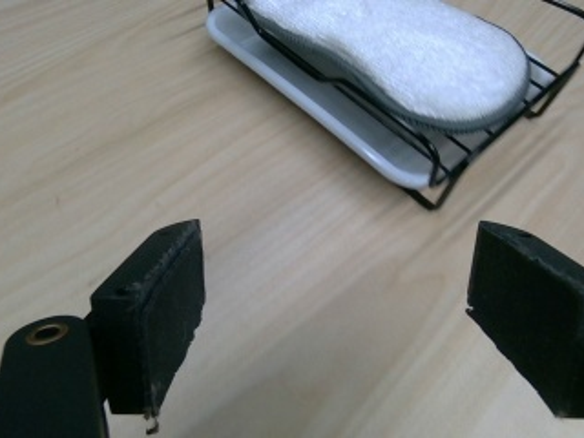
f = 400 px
Who's farther from the camera here, the spot at (491, 252) or the spot at (260, 281)? Answer in JSON.
=> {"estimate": "spot at (260, 281)"}
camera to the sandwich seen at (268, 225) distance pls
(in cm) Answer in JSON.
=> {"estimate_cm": null}
How far does the white tray seen at (318, 103) lie from the point of view of this shot, in cm? Answer in JSON.
=> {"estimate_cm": 22.2}
Which of these is closer to the viewer: the spot at (395, 75) or the spot at (183, 55)? Answer in JSON.
=> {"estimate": "spot at (395, 75)"}
